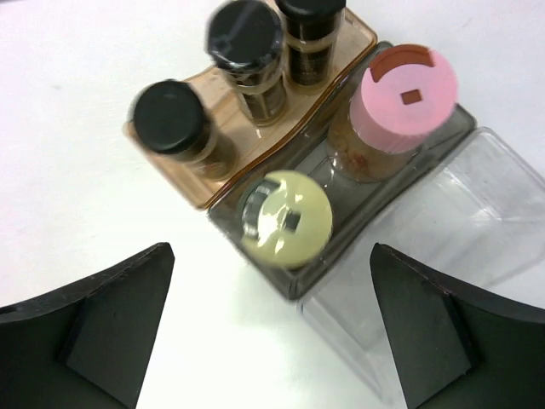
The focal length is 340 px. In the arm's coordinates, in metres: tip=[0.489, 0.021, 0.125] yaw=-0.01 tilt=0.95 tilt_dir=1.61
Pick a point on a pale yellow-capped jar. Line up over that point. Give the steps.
Pale yellow-capped jar: at (285, 217)
Spot straight below the gripper: (271, 249)
Error right in the picture ≈ 0.007 m
Error up in the picture ≈ 0.015 m
Picture right, in the arm's axes = (cos(yaw), sin(yaw)) = (cos(-0.01), sin(-0.01)) = (1.000, -0.010)
Picture up, in the arm's axes = (-sin(yaw), cos(yaw)) = (0.010, 1.000)
Move = error right × picture right + error up × picture up = 0.007 × (1.000, -0.010) + 0.015 × (0.010, 1.000) = (0.007, 0.015) m
Target = tip + move = (0.489, 0.021) + (0.007, 0.015) = (0.496, 0.036) m
Length of the move = √(0.007² + 0.015²) = 0.017 m
Lined up already (within 0.02 m)? 0.017 < 0.02, so yes
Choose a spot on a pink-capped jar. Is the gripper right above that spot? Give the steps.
Pink-capped jar: at (408, 93)
Spot straight below the gripper: (271, 249)
Error right in the picture ≈ 0.067 m
Error up in the picture ≈ 0.074 m
Picture right, in the arm's axes = (cos(yaw), sin(yaw)) = (cos(-0.01), sin(-0.01)) = (1.000, -0.010)
Picture up, in the arm's axes = (-sin(yaw), cos(yaw)) = (0.010, 1.000)
Move = error right × picture right + error up × picture up = 0.067 × (1.000, -0.010) + 0.074 × (0.010, 1.000) = (0.068, 0.073) m
Target = tip + move = (0.489, 0.021) + (0.068, 0.073) = (0.557, 0.094) m
Length of the move = √(0.068² + 0.073²) = 0.100 m
Lined up (within 0.02 m)? 0.100 ≥ 0.02, so no
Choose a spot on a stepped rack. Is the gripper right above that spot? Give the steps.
Stepped rack: at (485, 214)
Spot straight below the gripper: (271, 249)
Error right in the picture ≈ 0.157 m
Error up in the picture ≈ 0.022 m
Picture right, in the arm's axes = (cos(yaw), sin(yaw)) = (cos(-0.01), sin(-0.01)) = (1.000, -0.010)
Picture up, in the arm's axes = (-sin(yaw), cos(yaw)) = (0.010, 1.000)
Move = error right × picture right + error up × picture up = 0.157 × (1.000, -0.010) + 0.022 × (0.010, 1.000) = (0.157, 0.020) m
Target = tip + move = (0.489, 0.021) + (0.157, 0.020) = (0.646, 0.041) m
Length of the move = √(0.157² + 0.020²) = 0.158 m
Lined up (within 0.02 m)? 0.158 ≥ 0.02, so no
